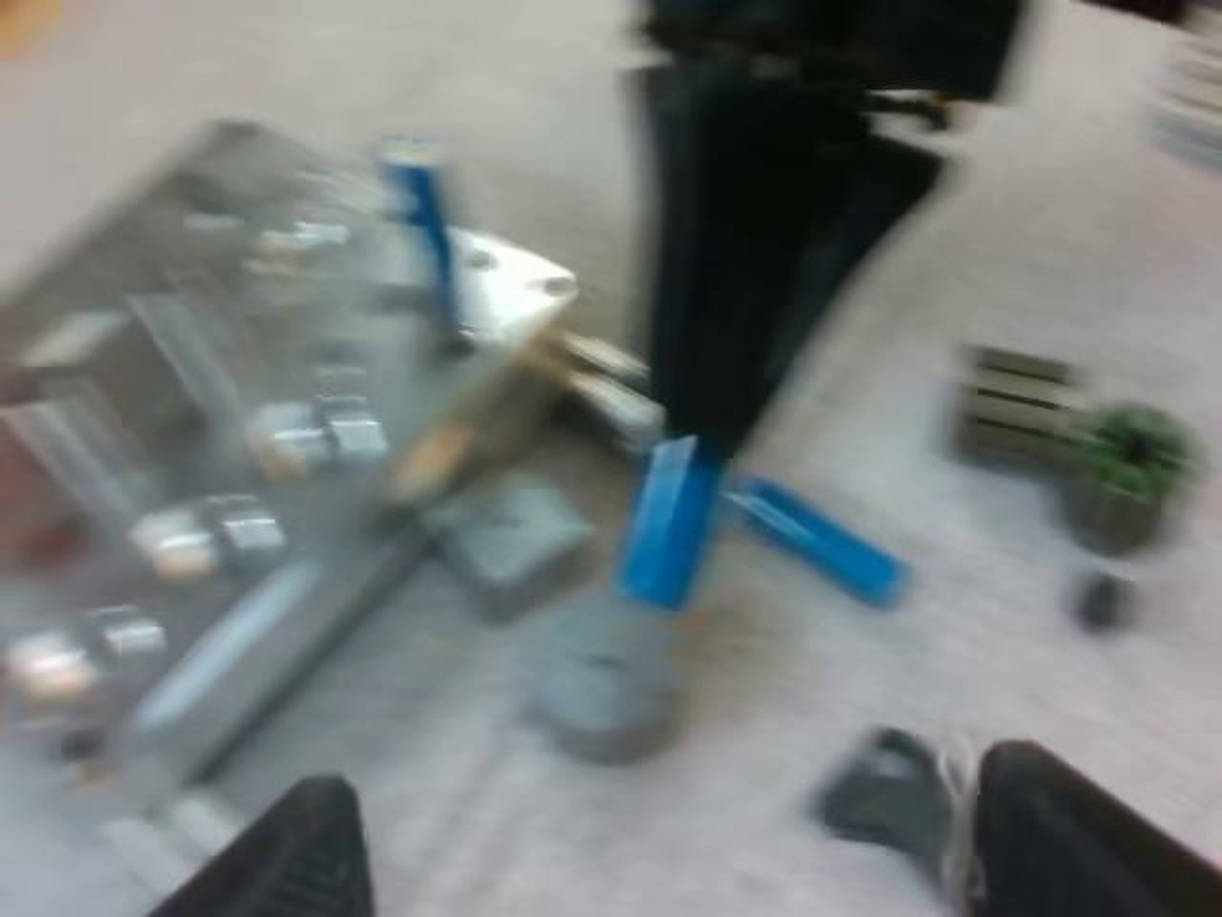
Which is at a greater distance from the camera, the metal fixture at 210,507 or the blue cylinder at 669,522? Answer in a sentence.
Of the pair the metal fixture at 210,507 and the blue cylinder at 669,522, the one farther out is the metal fixture.
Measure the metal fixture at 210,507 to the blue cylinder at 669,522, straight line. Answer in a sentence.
The estimated distance from the blue cylinder at 669,522 to the metal fixture at 210,507 is 20.1 cm.
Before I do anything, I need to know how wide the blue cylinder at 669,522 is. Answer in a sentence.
Side to side, the width of the blue cylinder at 669,522 is about 1.6 cm.
